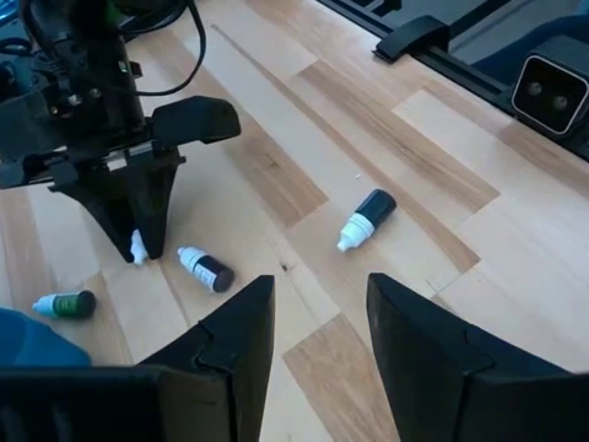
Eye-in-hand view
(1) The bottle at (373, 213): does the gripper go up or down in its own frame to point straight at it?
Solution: down
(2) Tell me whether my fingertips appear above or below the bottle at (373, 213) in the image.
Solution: below
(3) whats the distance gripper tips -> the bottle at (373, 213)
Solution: 158 millimeters
